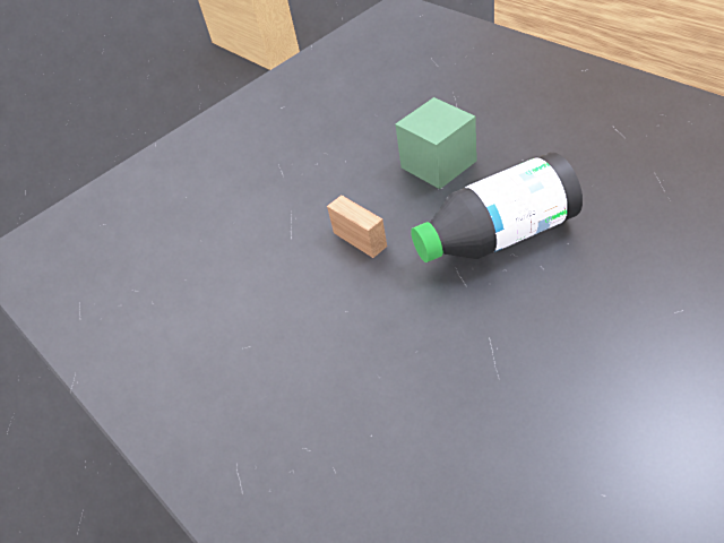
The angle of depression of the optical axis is 47°.
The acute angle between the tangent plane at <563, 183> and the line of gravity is 48°.
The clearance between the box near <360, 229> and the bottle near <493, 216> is 2.8 centimeters.
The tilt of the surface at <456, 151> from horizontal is 90°.
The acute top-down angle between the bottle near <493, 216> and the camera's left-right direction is 24°.
